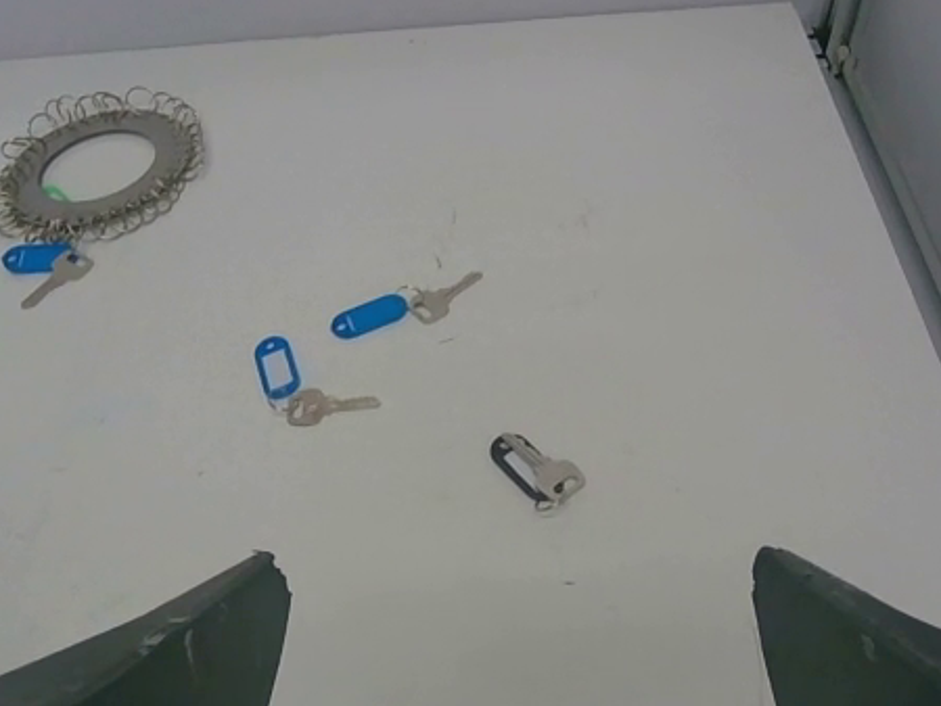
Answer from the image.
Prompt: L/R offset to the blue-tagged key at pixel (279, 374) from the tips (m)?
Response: left: 0.144 metres

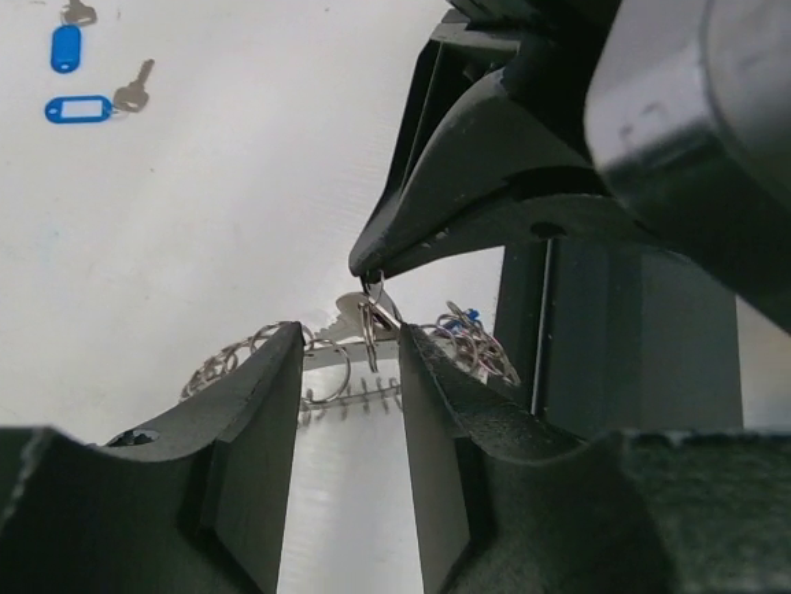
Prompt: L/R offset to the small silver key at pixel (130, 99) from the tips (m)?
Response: left: 0.170 metres

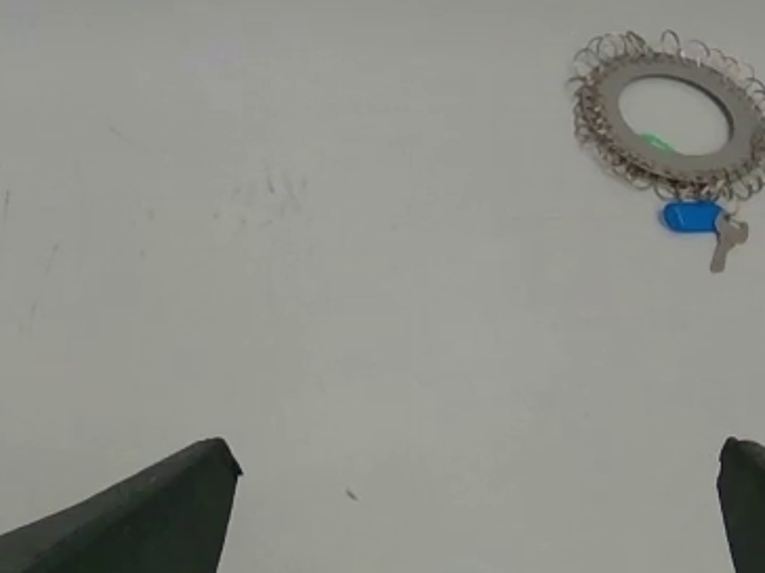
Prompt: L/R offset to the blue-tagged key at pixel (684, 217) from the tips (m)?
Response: right: 0.133 metres

